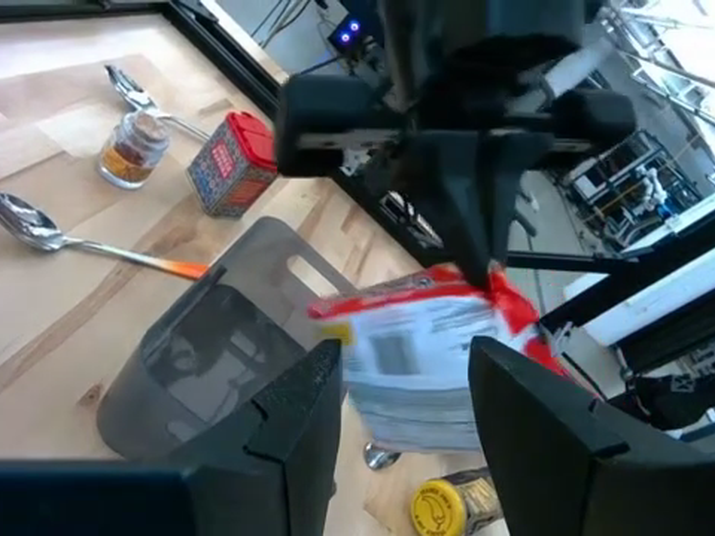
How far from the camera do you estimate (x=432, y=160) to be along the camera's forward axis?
22.6 cm

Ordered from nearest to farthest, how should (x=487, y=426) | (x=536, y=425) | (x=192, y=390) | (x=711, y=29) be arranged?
1. (x=536, y=425)
2. (x=487, y=426)
3. (x=192, y=390)
4. (x=711, y=29)

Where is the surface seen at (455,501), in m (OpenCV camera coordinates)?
(0.080, 0.192, 0.392)

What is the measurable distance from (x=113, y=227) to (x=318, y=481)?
36.2 centimetres

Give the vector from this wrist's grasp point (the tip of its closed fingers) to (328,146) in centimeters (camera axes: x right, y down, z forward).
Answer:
(-2.5, -7.7, 12.0)

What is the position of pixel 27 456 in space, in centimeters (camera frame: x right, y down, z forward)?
(-17.3, 9.9, 25.3)

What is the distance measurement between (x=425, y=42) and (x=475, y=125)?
0.046 meters

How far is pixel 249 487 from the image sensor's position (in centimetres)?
4.7

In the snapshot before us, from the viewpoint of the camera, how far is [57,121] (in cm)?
40.5

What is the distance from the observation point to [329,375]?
8.6 cm

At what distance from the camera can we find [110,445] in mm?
273

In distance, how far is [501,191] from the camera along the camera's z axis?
0.236m

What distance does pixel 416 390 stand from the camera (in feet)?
0.775

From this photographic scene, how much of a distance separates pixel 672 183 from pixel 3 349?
5416mm

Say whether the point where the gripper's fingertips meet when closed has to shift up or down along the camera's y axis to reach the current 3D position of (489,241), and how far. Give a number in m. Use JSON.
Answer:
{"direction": "up", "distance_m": 0.033}

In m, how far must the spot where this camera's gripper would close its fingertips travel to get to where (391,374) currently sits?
0.137

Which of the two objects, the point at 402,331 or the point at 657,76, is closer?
the point at 402,331

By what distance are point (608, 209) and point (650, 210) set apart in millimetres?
370

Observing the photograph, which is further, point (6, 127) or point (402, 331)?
point (6, 127)

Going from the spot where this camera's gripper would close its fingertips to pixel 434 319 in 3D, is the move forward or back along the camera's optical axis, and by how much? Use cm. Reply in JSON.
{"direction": "forward", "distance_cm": 12.2}

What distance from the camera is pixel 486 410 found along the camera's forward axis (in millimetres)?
95

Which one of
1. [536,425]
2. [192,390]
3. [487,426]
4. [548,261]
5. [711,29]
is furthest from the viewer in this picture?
[711,29]

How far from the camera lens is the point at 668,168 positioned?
455.7 cm

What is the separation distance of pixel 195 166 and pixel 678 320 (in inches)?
204.69

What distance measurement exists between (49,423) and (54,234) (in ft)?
0.429

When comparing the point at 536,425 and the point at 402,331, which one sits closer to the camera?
the point at 536,425

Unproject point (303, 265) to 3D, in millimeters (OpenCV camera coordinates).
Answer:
(-46, -2, 410)
